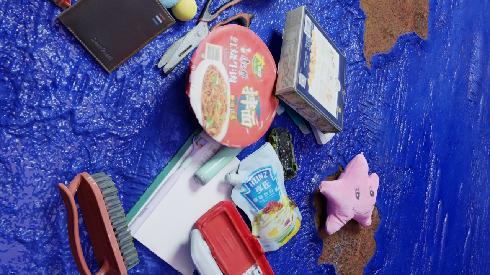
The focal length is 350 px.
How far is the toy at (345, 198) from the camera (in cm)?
75.9
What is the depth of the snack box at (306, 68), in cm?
67.2
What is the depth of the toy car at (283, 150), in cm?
67.4
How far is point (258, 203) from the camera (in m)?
0.61
